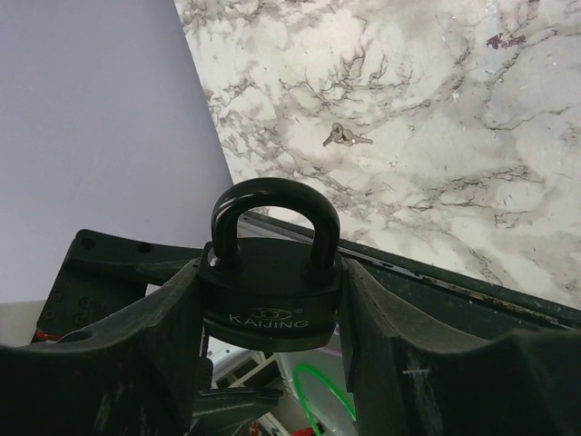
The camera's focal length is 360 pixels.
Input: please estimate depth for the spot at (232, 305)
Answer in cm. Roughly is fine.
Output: Around 13 centimetres.
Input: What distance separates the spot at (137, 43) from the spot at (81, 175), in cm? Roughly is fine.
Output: About 25 centimetres.
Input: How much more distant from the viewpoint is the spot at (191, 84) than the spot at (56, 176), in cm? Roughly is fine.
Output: The spot at (191, 84) is farther by 10 centimetres.
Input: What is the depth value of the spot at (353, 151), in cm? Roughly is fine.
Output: Estimated at 40 centimetres.
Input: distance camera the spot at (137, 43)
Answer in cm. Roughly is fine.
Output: Approximately 62 centimetres.
